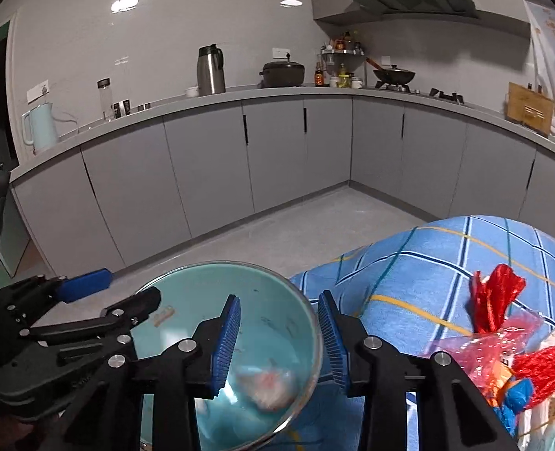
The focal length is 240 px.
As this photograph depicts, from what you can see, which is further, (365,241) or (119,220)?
(365,241)

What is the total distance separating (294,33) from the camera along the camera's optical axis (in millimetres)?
1548

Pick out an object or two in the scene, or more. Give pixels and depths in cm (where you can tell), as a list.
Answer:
- bin (209,295): 29.5 cm
- kettle (40,126)

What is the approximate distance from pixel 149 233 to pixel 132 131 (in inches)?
19.78

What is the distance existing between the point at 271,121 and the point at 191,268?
112.3 cm

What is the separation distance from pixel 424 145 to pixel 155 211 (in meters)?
1.503

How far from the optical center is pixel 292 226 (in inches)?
56.41

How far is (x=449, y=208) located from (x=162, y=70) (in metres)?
1.956

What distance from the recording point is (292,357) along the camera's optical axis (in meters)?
0.260

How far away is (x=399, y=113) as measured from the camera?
1.233 meters

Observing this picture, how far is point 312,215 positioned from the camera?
5.000 ft

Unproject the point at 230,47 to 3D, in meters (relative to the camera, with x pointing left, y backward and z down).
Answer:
(0.329, -1.358, -1.265)

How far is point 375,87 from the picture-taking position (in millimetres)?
1469

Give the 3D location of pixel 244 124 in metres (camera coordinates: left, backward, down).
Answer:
(0.164, -1.139, -0.507)

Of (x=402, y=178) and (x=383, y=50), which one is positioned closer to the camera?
(x=402, y=178)

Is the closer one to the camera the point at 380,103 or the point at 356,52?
the point at 380,103

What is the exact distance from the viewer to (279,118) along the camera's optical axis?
1235mm

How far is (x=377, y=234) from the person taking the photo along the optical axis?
4.317ft
